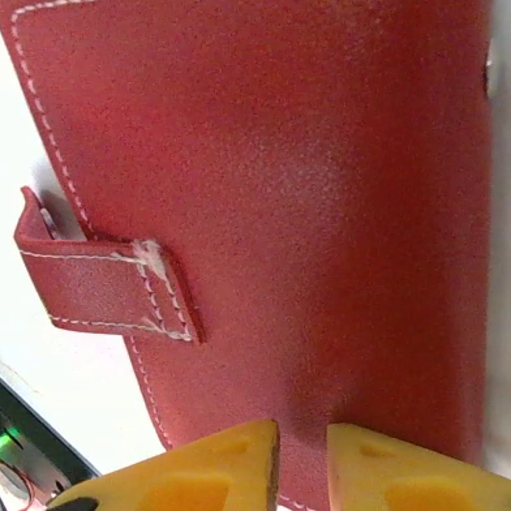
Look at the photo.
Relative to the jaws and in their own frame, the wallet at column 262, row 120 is 0 inches to the left, 2 inches up and 0 inches forward.
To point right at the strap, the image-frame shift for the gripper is up.
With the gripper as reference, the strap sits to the left.
